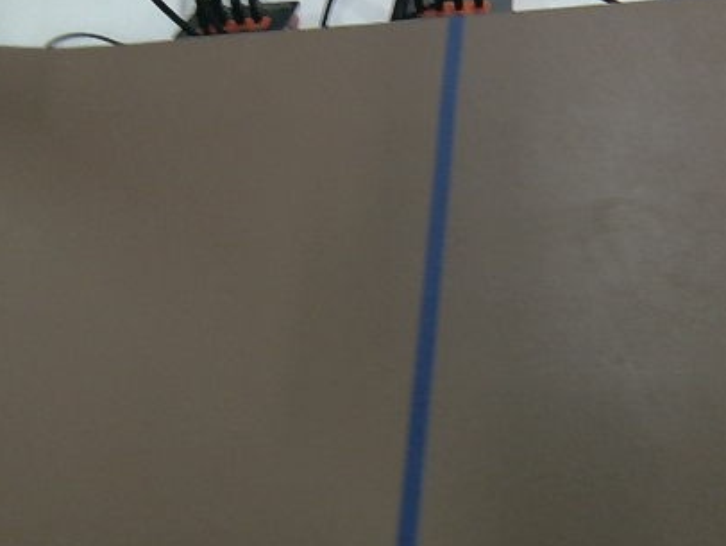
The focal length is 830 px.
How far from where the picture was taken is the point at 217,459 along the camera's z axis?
1.298 ft

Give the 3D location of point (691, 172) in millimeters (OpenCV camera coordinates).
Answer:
(170, -52, 418)

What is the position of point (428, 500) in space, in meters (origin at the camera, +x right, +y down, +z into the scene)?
(0.030, 0.104, 0.373)

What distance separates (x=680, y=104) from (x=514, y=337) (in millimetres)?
160

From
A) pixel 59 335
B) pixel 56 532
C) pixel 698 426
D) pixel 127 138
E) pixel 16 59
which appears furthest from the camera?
pixel 16 59

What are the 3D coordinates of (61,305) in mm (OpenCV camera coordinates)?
(-156, 17, 441)

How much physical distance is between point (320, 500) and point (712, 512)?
17.7cm

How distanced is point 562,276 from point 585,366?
0.047 meters

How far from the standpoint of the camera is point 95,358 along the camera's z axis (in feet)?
1.397

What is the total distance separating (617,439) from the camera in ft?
1.218

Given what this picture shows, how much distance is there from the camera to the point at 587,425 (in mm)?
376

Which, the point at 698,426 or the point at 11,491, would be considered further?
the point at 11,491

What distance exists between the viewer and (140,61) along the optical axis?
497 millimetres

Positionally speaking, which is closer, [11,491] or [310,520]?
[310,520]

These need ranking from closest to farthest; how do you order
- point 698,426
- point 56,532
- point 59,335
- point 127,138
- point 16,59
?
1. point 698,426
2. point 56,532
3. point 59,335
4. point 127,138
5. point 16,59

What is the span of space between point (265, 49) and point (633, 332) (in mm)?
263

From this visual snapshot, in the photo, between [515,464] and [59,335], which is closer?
[515,464]

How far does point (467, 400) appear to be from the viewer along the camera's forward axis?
38.9cm

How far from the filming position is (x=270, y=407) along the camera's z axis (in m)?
0.402

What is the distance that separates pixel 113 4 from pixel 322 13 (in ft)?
0.525

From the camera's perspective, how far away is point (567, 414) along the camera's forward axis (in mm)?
379

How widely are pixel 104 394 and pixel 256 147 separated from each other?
6.03 inches

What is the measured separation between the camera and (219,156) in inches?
18.24
